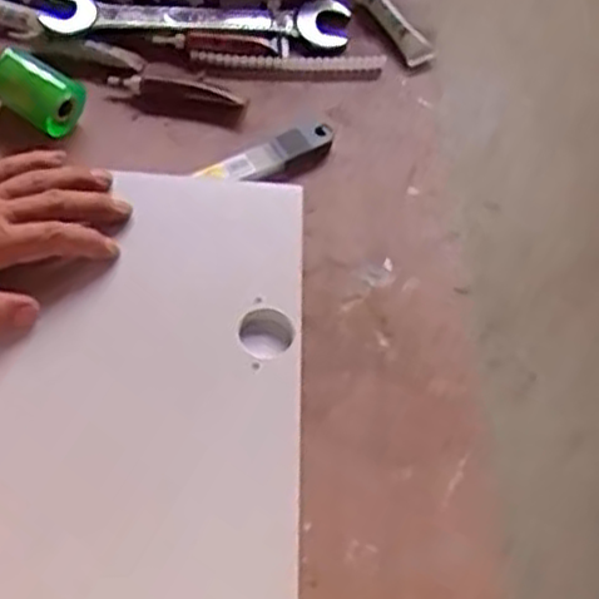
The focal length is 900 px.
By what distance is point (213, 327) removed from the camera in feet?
1.87

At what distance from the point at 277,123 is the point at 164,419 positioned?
0.28 meters

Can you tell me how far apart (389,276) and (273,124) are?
0.521ft

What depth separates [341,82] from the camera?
2.404ft

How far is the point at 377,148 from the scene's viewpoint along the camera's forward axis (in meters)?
0.70

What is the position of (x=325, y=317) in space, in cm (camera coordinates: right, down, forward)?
(1.7, 1.2, 61.6)

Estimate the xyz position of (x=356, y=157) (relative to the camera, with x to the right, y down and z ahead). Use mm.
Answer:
(44, -111, 699)

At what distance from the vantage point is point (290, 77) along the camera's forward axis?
744 millimetres

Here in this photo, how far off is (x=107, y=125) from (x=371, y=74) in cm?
22.2

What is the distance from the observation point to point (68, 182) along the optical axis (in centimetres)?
58.5

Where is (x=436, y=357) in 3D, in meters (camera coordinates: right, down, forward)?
(0.092, 0.039, 0.615)

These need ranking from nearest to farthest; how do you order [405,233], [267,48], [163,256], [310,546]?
[310,546] → [163,256] → [405,233] → [267,48]

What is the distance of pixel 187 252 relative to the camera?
59.2 cm

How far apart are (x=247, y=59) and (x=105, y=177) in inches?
7.60

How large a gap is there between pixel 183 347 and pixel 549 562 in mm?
930

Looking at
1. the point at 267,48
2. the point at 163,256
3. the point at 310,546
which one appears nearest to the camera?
the point at 310,546

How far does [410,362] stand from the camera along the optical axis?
0.61 m

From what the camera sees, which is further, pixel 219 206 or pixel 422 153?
pixel 422 153

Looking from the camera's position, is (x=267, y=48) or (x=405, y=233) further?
(x=267, y=48)

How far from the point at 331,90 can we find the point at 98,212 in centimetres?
24.7

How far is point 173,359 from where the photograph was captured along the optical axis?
0.56 m

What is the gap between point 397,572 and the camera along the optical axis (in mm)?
534

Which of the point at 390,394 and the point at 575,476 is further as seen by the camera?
the point at 575,476
